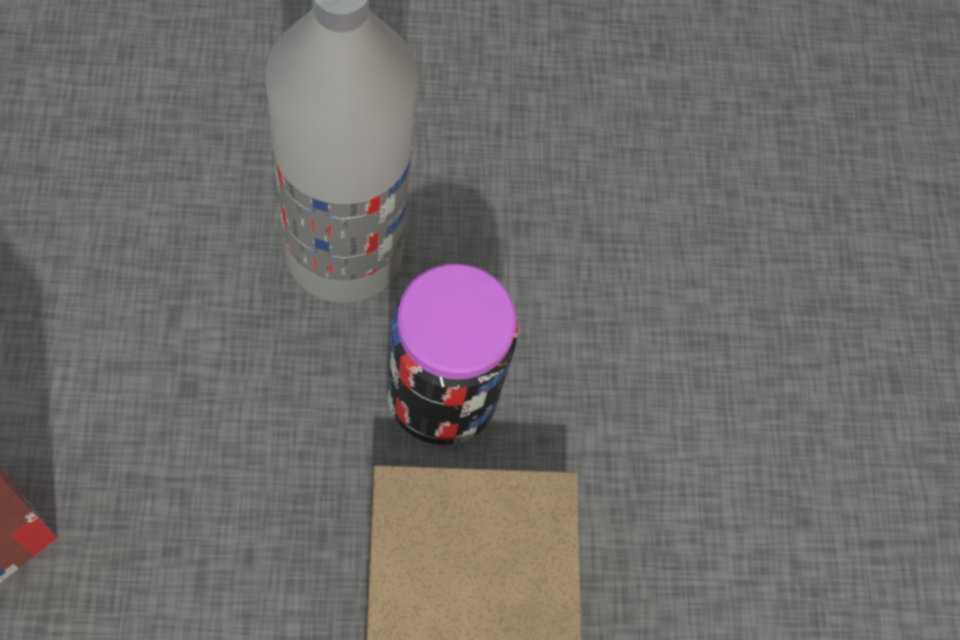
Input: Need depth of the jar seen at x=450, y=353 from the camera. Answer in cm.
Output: Close to 77.5 centimetres.
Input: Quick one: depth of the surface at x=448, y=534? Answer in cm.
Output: 81.5 centimetres.
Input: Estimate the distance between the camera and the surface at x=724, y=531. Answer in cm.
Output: Looks like 89.9 centimetres.
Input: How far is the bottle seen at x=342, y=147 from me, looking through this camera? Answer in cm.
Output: Close to 73.4 centimetres.
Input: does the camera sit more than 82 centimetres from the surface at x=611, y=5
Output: Yes.
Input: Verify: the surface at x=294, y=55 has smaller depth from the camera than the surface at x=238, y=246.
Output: Yes.
